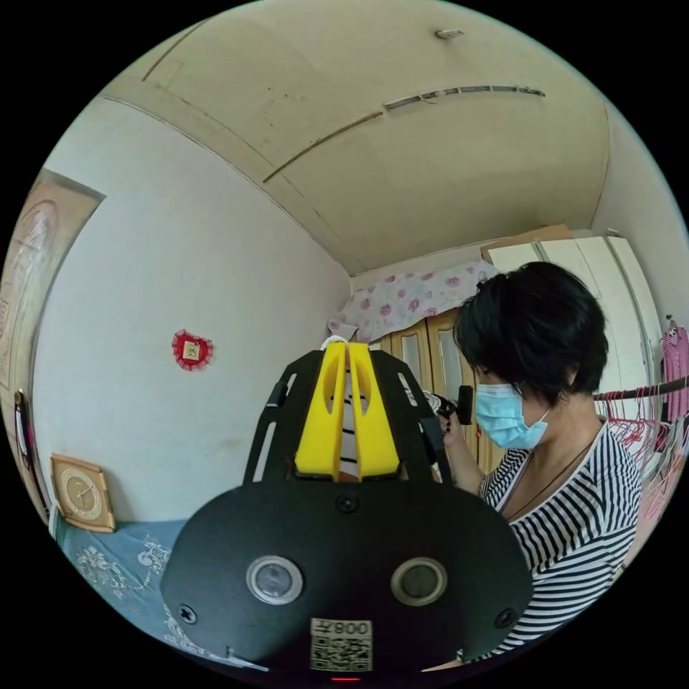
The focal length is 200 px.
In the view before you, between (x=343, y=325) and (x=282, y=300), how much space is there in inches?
37.93

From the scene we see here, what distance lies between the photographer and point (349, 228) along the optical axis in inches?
90.65

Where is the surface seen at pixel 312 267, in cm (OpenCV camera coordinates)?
(-47.3, -111.2, 252.8)

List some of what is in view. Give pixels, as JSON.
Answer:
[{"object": "clock", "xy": [82, 494]}, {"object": "hanger rail", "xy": [639, 393]}, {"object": "person", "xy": [560, 445]}, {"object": "blue patterned bed cover", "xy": [121, 567]}, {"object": "striped cloth", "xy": [349, 430]}]

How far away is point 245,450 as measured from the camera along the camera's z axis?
63.10 inches

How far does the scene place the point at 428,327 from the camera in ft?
7.53

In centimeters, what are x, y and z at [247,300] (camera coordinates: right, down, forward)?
(-95.4, -47.7, 173.4)

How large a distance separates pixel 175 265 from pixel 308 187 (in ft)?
5.07

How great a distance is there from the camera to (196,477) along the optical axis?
3.804 ft

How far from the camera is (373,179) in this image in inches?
62.32

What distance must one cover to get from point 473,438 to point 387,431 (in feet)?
7.99

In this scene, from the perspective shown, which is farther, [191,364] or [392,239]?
[392,239]

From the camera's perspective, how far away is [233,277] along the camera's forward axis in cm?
160.6

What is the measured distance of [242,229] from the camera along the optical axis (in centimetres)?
162.8

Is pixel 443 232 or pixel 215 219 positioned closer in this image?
pixel 215 219

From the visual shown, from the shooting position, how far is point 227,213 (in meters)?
1.48

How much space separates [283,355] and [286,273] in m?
0.94

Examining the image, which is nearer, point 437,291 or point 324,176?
point 324,176
